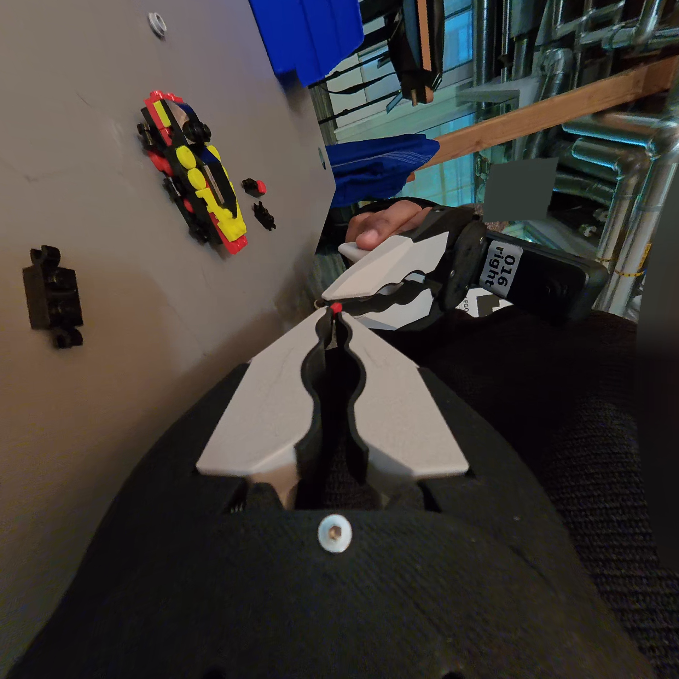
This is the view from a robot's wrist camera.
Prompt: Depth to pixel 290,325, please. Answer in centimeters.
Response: 23.3

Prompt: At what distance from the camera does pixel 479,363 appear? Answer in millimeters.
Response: 294

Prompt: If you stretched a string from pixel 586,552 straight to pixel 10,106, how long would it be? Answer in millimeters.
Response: 287

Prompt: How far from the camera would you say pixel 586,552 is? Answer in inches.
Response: 5.8

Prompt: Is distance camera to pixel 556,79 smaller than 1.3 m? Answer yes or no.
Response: no

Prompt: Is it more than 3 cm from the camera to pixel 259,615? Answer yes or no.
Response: yes

